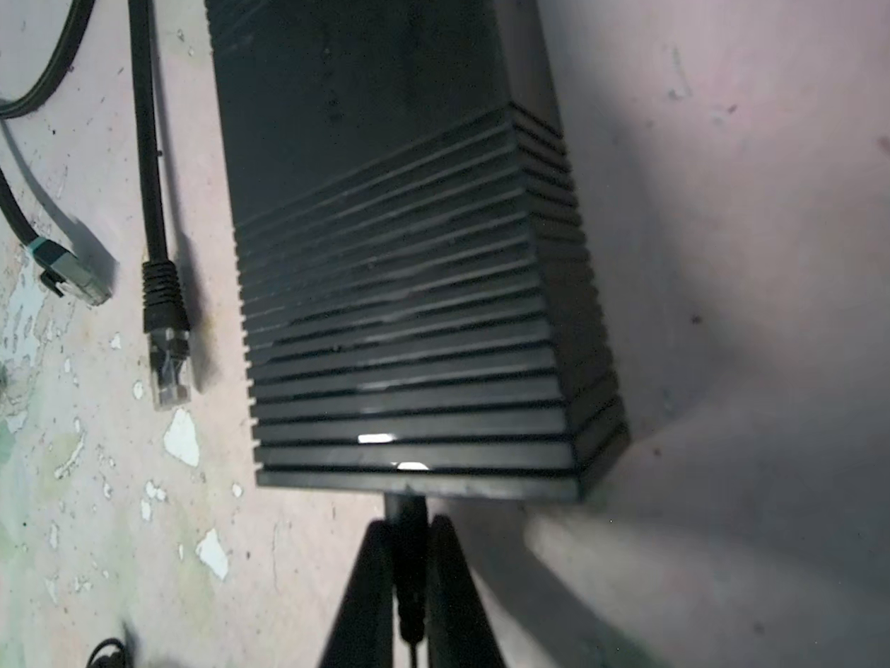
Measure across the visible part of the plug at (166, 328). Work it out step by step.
True size ≈ 4.2 cm
Edges: (157, 261), (177, 404)
Apparent size = √((177 - 157)² + (404 - 261)²) = 144 px
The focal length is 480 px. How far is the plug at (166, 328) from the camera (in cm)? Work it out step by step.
Distance from the camera = focal length × true size / apparent size = 480 × 4.2 / 144 = 14.0 cm
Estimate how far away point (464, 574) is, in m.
0.077
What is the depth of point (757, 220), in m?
0.072
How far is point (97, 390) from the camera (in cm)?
19.8
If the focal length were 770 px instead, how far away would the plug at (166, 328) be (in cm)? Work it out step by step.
Distance from the camera = focal length × true size / apparent size = 770 × 4.2 / 144 = 22.5 cm
